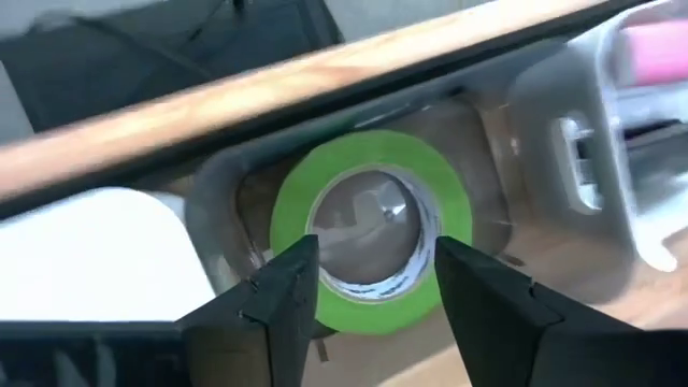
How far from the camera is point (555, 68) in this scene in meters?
0.19

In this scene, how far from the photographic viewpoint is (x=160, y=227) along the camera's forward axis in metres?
0.13

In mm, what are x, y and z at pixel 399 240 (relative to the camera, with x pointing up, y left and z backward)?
(-28, -34, -225)

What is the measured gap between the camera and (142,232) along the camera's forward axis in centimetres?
13.0

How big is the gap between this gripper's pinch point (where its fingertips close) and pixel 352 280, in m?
0.11

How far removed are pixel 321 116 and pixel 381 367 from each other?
176 millimetres

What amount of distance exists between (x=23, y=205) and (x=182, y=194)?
0.08 meters

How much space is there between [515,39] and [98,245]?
0.25 m

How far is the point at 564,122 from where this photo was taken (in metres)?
0.19

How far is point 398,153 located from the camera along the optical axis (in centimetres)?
20.0

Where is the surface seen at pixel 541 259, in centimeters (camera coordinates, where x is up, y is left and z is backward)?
(-4.8, -14.9, -26.5)

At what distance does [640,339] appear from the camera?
0.130ft

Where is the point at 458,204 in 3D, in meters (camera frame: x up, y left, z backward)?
(-0.005, -0.069, -0.214)

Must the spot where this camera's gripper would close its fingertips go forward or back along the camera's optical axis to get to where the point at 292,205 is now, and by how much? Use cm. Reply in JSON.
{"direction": "forward", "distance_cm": 8.1}

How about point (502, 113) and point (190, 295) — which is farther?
point (502, 113)

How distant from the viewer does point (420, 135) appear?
23.7 cm

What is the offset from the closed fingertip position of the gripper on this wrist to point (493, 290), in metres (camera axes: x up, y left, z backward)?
(0.000, -0.020, 0.038)

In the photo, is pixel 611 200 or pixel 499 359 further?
pixel 611 200

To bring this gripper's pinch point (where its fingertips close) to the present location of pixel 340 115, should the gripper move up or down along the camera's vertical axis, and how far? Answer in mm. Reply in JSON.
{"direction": "up", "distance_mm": 65}

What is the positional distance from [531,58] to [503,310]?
18.6cm

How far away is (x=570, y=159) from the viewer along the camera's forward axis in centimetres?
19.7

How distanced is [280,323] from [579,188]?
198mm

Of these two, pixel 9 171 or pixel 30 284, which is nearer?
pixel 30 284

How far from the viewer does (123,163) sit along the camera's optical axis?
0.19 metres

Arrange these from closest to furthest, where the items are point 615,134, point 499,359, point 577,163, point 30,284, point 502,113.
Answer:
point 499,359, point 30,284, point 615,134, point 577,163, point 502,113

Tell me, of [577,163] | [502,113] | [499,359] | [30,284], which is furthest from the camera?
[502,113]

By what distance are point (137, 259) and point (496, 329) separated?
0.13 meters
